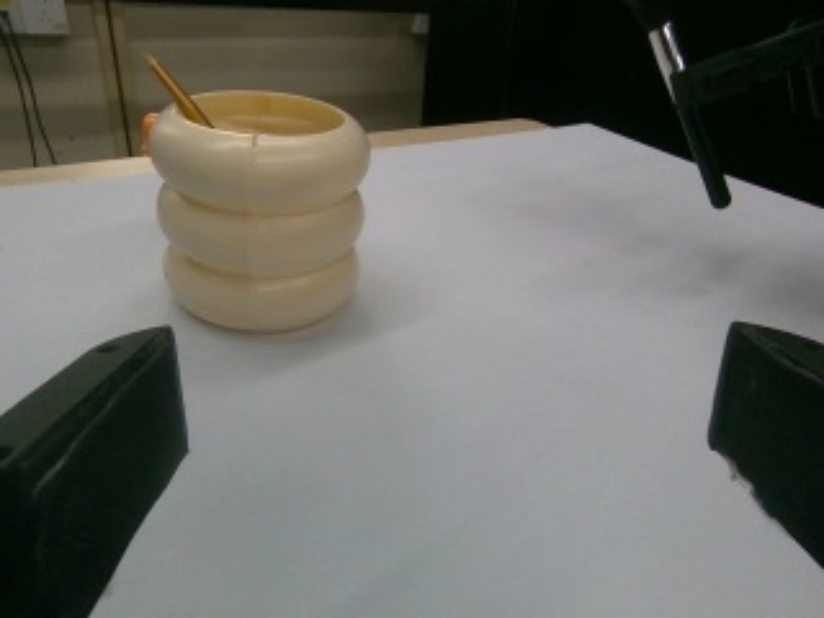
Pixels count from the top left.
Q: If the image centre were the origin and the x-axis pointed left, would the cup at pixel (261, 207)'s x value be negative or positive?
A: positive
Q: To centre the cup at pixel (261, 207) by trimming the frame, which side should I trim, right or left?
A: right
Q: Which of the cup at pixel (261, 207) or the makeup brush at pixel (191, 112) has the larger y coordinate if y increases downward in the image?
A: the cup
